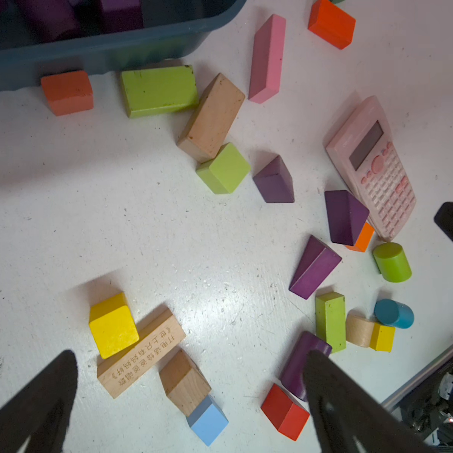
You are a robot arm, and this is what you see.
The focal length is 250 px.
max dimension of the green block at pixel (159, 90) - 0.059 m
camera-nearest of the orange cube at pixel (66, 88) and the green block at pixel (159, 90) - the orange cube
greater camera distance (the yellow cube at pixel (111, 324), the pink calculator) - the pink calculator
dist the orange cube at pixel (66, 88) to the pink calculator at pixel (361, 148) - 0.291 m
